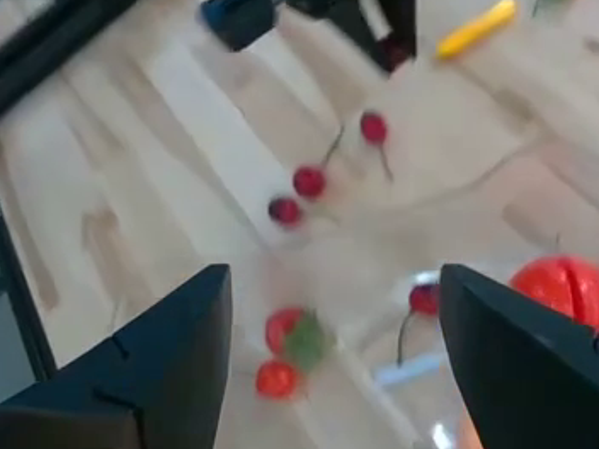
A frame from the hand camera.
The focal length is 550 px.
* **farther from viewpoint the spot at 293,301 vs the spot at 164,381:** spot at 293,301
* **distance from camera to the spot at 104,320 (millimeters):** 428
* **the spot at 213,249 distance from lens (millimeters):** 417
